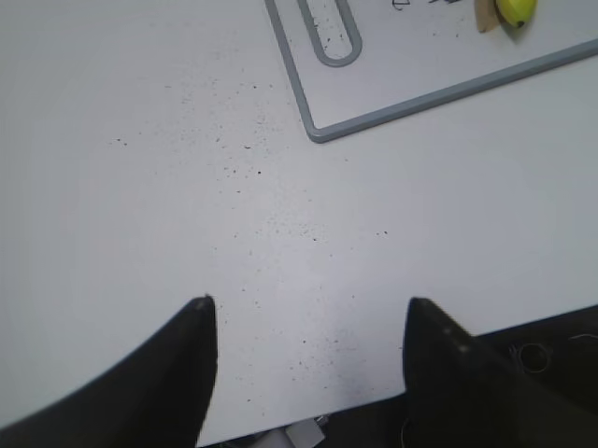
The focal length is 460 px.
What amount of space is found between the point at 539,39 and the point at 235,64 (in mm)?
251

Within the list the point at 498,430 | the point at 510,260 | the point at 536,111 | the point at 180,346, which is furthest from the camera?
the point at 536,111

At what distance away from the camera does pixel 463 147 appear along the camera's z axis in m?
0.36

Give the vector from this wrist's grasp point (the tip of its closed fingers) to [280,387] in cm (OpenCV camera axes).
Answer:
(-1.7, 9.4, 20.6)

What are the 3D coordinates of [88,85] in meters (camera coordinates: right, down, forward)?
(-0.193, -0.113, 0.420)

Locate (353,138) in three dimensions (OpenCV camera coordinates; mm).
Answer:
(43, -58, 374)

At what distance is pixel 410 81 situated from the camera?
1.234 ft

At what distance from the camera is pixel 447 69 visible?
375 millimetres

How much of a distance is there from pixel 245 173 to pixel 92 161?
13.5 centimetres

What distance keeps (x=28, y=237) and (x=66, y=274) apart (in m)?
0.05

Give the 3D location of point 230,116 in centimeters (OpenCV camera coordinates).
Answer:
(-6.1, -8.0, 39.3)

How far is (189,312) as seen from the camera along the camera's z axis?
4.21 inches

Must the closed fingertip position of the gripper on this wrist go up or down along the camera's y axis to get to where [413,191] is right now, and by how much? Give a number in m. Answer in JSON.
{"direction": "up", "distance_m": 0.046}

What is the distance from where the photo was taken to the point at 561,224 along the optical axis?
1.094 ft

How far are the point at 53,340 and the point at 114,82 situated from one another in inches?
8.86

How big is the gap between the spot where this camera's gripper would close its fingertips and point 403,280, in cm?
22.9

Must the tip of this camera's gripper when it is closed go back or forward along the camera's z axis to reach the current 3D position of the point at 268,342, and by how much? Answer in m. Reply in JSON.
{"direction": "forward", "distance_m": 0.216}

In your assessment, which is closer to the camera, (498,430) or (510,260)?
(498,430)

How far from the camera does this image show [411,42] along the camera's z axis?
1.267 feet

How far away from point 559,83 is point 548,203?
10.0cm

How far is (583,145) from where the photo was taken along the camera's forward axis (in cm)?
34.7

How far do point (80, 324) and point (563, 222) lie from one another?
0.37 metres

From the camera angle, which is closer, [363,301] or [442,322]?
[442,322]

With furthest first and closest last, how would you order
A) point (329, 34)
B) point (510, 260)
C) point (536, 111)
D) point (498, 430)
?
1. point (329, 34)
2. point (536, 111)
3. point (510, 260)
4. point (498, 430)

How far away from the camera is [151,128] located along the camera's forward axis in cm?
39.9

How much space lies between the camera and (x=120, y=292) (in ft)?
1.18

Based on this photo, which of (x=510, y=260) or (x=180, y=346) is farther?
(x=510, y=260)
